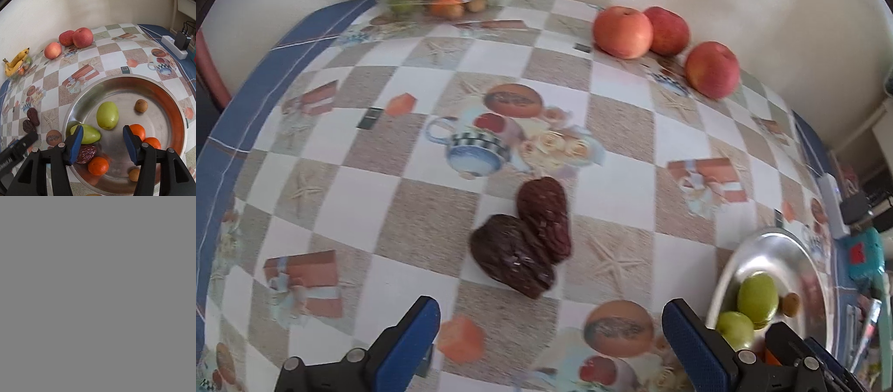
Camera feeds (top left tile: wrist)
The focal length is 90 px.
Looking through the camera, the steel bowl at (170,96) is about thirteen centimetres away.
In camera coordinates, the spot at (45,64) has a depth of thirty centimetres.
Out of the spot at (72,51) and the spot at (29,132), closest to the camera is the spot at (29,132).
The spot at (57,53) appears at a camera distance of twenty-nine centimetres.
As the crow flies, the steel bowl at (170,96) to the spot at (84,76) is twenty centimetres.
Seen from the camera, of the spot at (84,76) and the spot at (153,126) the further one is the spot at (84,76).
